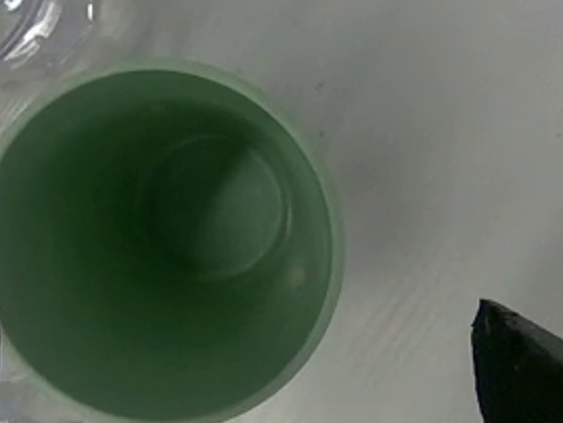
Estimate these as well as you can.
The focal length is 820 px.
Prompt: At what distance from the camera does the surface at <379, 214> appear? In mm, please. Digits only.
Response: 311

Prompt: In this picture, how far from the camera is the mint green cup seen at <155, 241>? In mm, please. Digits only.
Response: 310

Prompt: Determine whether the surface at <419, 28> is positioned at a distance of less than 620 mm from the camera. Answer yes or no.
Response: Yes.

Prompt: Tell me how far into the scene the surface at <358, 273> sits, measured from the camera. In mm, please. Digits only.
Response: 313

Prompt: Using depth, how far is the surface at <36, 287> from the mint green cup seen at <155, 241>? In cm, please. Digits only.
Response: 10.4

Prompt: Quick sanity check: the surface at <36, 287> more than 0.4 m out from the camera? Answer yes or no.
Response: No.

